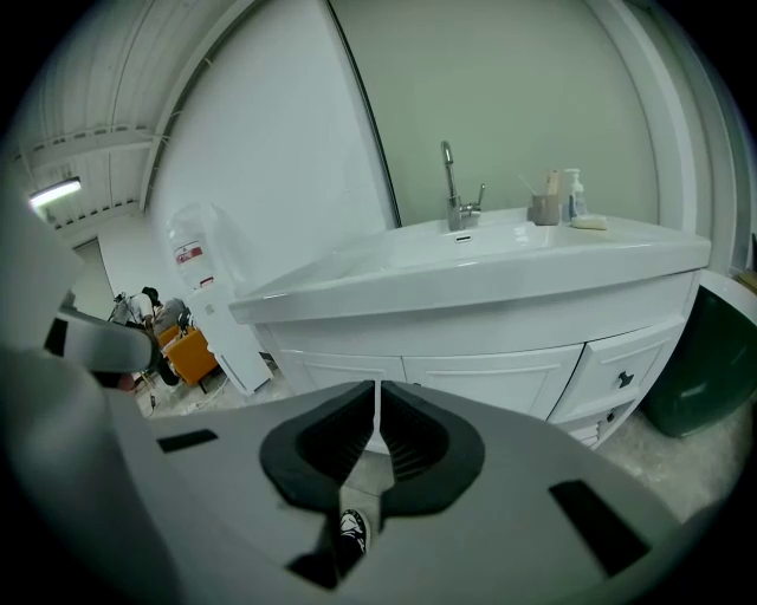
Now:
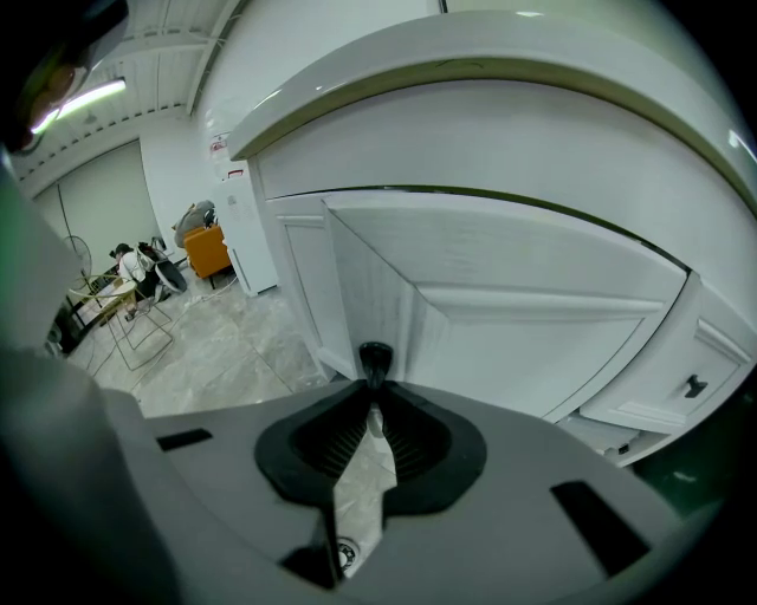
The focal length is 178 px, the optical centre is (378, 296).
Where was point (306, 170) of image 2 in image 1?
[324, 341]
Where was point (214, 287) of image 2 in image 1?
[206, 391]
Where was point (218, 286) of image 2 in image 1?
[209, 389]
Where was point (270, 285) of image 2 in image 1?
[264, 380]
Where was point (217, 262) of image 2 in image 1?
[203, 367]
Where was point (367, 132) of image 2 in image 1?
[372, 330]
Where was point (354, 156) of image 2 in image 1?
[364, 340]
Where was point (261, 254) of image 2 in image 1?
[249, 353]
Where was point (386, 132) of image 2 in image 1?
[385, 331]
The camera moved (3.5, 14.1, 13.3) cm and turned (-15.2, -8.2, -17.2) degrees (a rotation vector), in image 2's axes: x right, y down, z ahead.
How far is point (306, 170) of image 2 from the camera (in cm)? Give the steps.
In image 1: (324, 341)
Lens distortion: too large to triangulate
Depth by eye ≈ 20.2 cm
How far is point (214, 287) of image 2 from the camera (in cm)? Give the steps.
In image 1: (206, 391)
Lens distortion: too large to triangulate
Depth by eye ≈ 140.8 cm
